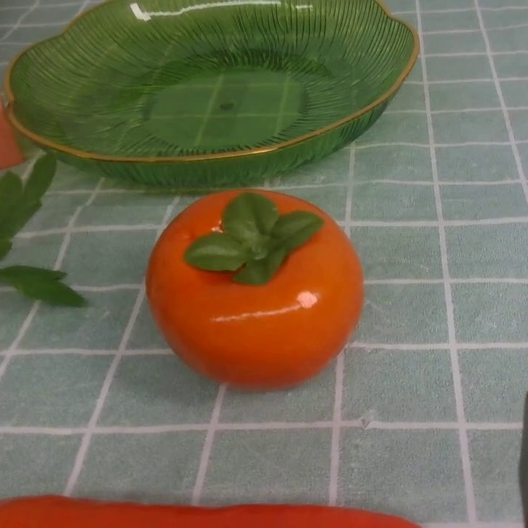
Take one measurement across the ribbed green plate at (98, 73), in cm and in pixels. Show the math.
Actual span ≈ 22.2 cm
Edges: (5, 94), (395, 94)
Span in pixels = 395 − 5 = 390 px
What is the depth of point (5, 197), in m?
0.343
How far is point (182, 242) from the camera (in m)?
0.259
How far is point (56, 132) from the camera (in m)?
0.401
